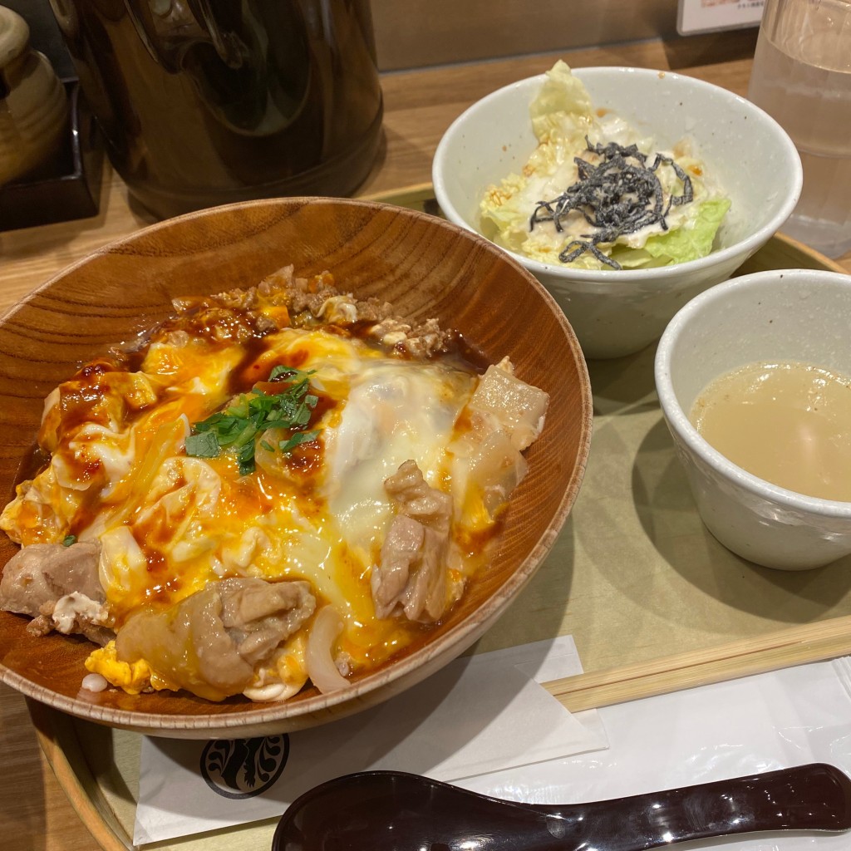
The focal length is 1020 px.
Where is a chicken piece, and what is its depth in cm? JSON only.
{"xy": [216, 634], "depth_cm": 27.7}
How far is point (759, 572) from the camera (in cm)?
33.8
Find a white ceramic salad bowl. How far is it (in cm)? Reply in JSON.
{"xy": [667, 120], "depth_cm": 42.9}
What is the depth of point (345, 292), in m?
0.38
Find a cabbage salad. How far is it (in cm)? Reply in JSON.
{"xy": [601, 189], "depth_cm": 40.4}
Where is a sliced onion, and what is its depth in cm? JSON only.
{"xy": [324, 651], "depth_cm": 28.7}
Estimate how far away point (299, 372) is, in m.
0.33
